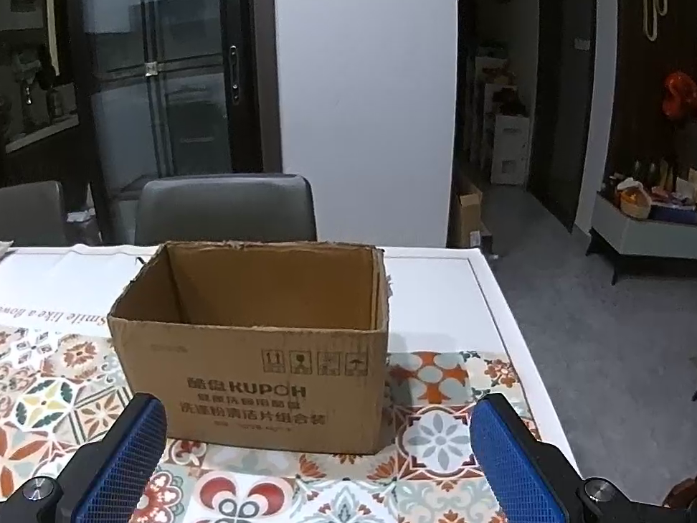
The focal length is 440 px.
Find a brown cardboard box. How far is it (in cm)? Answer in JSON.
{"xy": [258, 344], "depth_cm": 32.8}
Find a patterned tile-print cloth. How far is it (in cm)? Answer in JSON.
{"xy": [7, 402], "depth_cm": 43.9}
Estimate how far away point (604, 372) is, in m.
1.442
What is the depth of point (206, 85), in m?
1.485
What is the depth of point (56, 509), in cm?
6.5
